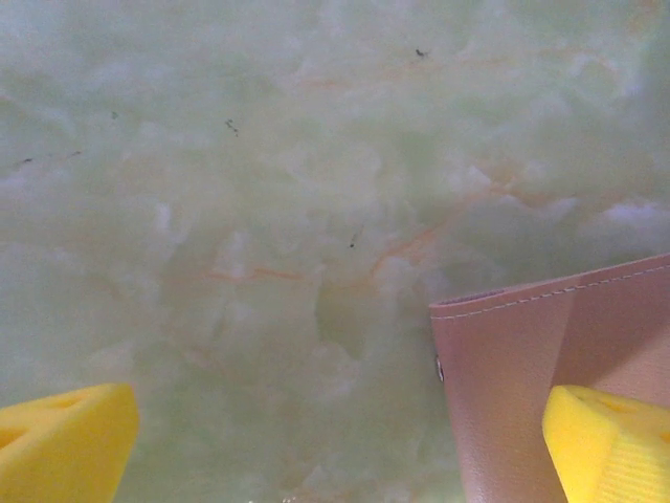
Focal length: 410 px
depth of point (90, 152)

The camera is 0.102m from point (90, 152).

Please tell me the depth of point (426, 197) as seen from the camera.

It's about 0.108m away.

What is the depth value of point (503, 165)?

0.109m or so.

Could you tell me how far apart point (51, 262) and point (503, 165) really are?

The distance is about 0.118m.

